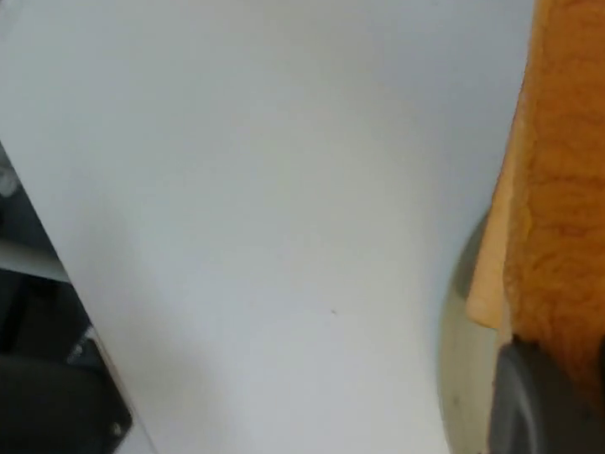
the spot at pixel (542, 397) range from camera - 9.5 centimetres
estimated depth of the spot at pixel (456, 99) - 37.1 centimetres
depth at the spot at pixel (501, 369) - 10.9 centimetres
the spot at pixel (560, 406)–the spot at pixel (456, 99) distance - 29.3 centimetres
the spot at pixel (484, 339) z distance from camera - 32.0 centimetres
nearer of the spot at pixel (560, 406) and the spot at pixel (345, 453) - The spot at pixel (560, 406)
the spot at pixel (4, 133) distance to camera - 70.4 centimetres
